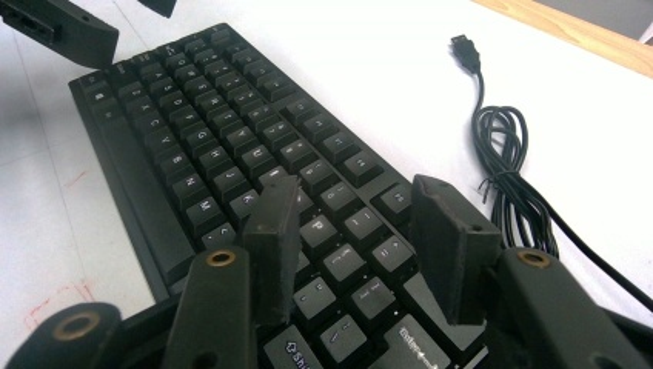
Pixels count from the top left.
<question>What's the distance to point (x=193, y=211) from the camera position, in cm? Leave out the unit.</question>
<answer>16.1</answer>
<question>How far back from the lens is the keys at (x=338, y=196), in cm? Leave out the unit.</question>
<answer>16.2</answer>
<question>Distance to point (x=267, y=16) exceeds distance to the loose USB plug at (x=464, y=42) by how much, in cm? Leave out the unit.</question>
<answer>4.8</answer>
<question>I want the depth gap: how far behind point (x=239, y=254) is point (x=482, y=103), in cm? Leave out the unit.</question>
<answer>16.9</answer>
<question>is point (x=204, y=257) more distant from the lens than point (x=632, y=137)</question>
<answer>nope</answer>
